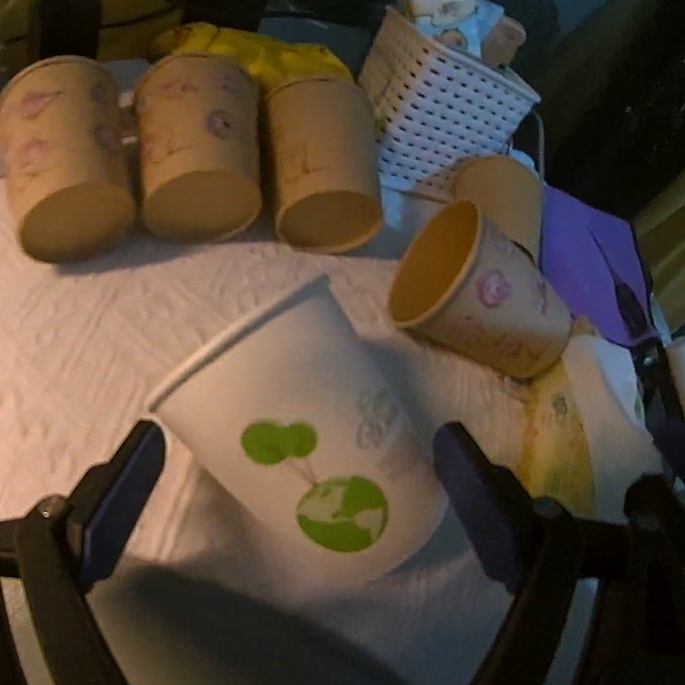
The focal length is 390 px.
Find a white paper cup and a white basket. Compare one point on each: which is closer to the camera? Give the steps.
White paper cup: pixel (299, 423), depth ≈ 9.4 cm
White basket: pixel (452, 105), depth ≈ 20.5 cm
Comparison: 9.4 < 20.5
Closer to the camera: white paper cup
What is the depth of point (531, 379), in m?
0.20
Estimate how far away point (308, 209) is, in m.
0.18
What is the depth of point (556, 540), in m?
0.06
